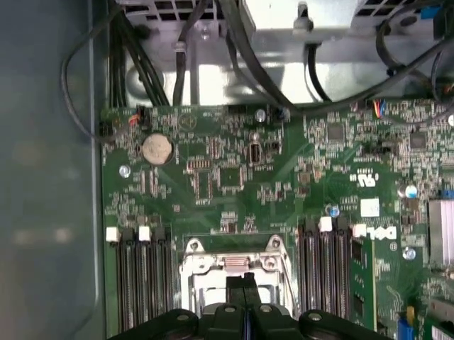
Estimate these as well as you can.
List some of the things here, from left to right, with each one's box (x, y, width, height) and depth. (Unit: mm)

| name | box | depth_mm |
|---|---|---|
| green motherboard | [101, 103, 353, 236] | 194 |
| black memory slot | [116, 245, 9, 88] | 189 |
| black cable | [118, 13, 52, 93] | 197 |
| black memory slot | [121, 244, 17, 87] | 190 |
| black memory slot | [135, 244, 15, 80] | 191 |
| black memory slot | [148, 242, 12, 76] | 190 |
| black memory slot | [160, 239, 13, 73] | 191 |
| black cable | [172, 0, 37, 106] | 184 |
| black cable | [218, 0, 235, 115] | 124 |
| black cable | [226, 31, 49, 72] | 209 |
| black memory slot | [298, 225, 11, 89] | 191 |
| black memory slot | [304, 220, 19, 90] | 182 |
| black cable | [306, 44, 26, 58] | 202 |
| black memory slot | [319, 232, 17, 81] | 189 |
| black memory slot | [335, 230, 16, 89] | 188 |
| black cable | [376, 0, 67, 88] | 183 |
| blue connector | [441, 190, 13, 10] | 190 |

